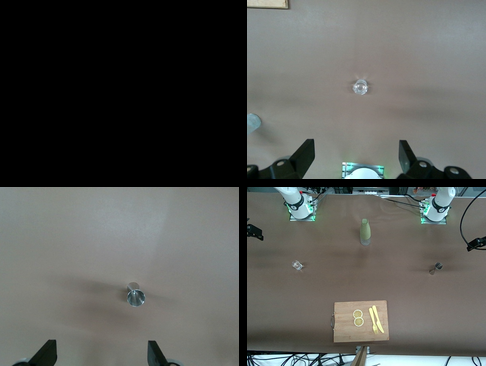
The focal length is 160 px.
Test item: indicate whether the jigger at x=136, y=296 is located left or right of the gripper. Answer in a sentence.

The jigger at x=136, y=296 is positioned to the gripper's right.

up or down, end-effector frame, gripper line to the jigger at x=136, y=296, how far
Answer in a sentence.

Seen from the wrist camera, the jigger at x=136, y=296 sits off the gripper axis vertically, at 0.7 cm up.

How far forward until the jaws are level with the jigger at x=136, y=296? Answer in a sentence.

The fingertips would draw even with the jigger at x=136, y=296 after a forward move of 26.0 cm.

